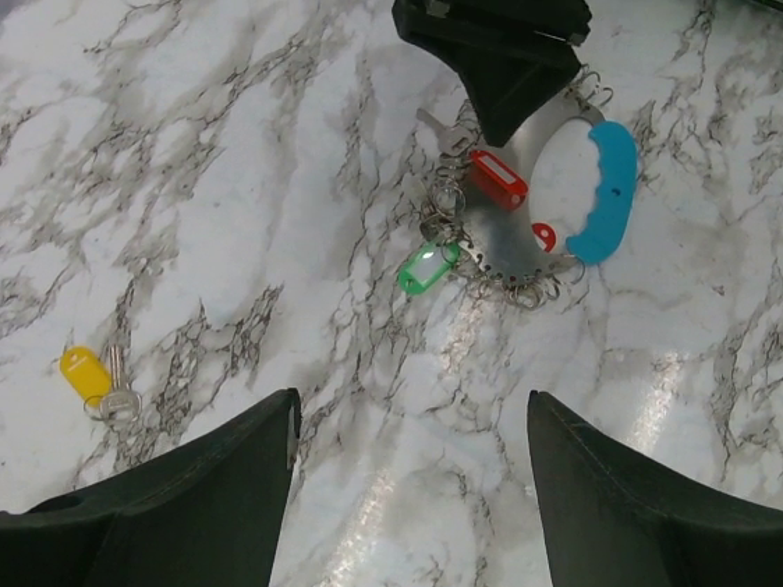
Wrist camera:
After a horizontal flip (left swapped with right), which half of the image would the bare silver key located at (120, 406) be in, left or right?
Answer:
right
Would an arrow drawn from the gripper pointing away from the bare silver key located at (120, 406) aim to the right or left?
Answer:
right
